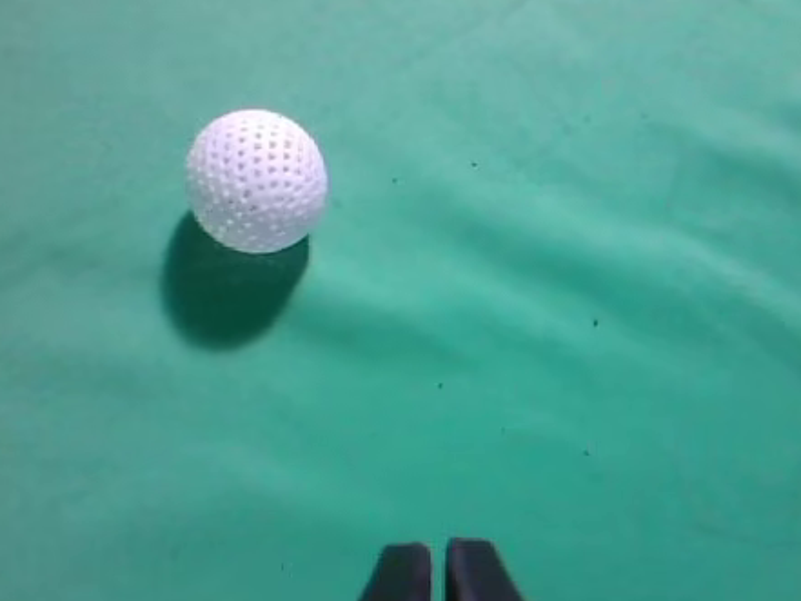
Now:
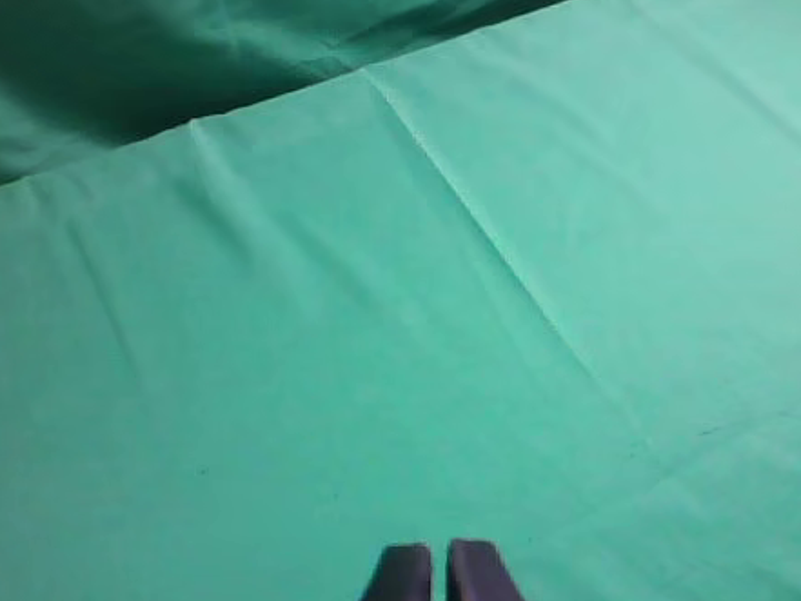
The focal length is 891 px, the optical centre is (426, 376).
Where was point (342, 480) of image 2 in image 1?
[24, 14]
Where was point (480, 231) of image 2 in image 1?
out of view
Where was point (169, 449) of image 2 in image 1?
out of view
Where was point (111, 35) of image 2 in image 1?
out of view
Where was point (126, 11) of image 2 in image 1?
out of view
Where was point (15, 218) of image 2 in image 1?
out of view
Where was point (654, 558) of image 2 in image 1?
[517, 114]
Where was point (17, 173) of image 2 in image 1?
out of view
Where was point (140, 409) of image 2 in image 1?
out of view
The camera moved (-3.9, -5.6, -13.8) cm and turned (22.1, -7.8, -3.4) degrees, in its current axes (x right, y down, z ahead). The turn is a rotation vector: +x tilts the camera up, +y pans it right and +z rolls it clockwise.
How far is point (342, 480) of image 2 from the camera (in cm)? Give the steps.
In image 1: (24, 14)
Lens distortion: small
With the camera's turn undone = (24, 14) rotated by (-22.1, 7.8, 3.4) degrees = (197, 367)
Disparity in x = 197 - 342 = -145 px
Pixels from centre = 197 - 426 = -229 px
Depth = (focal length * move right - pixels from centre * move ahead) / disparity = (891 * (-3.9) - (-229) * (-13.8)) / (-145) = (-3474.9 - 3160.2) / (-145) = -6635.1 / (-145) = 45.8 cm
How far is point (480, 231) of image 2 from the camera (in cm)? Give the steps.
In image 1: out of view, so can't triangulate
Depth ≈ 56.2 cm
